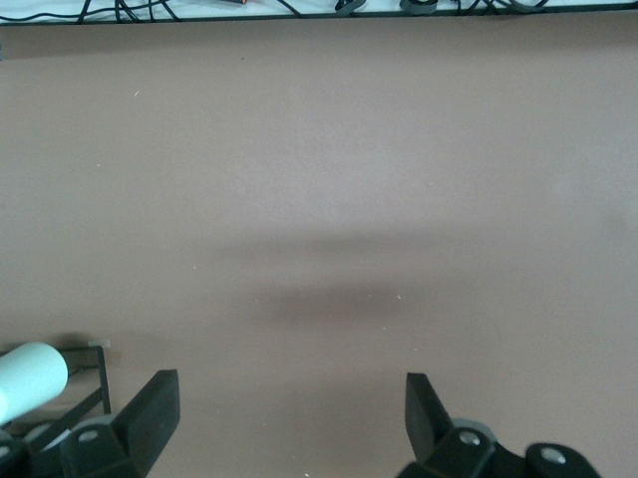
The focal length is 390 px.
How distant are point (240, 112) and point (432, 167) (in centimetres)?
26.7

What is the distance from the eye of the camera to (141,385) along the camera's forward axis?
1.813ft

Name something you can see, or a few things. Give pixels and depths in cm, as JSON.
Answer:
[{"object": "green cup", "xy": [31, 377], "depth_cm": 43.1}]

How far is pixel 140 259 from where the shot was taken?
1.755ft

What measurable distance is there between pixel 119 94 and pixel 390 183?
0.384 m

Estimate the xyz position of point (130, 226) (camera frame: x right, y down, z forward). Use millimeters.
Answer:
(-265, -19, 531)

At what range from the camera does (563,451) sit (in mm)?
95

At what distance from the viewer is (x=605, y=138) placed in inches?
20.09

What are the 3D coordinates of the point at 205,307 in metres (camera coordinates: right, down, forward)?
(-0.162, 0.094, 0.540)

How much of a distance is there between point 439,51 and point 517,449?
0.569 meters

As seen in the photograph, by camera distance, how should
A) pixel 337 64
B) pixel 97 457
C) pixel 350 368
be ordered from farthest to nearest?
pixel 350 368
pixel 337 64
pixel 97 457

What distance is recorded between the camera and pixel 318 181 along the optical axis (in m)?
0.521

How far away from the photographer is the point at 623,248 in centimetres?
52.4

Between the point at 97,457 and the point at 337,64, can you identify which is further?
the point at 337,64

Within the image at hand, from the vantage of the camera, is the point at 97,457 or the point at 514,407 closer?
the point at 97,457

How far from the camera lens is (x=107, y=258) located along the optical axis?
535 millimetres

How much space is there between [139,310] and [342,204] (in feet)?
1.056

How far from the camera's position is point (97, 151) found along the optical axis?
522 mm
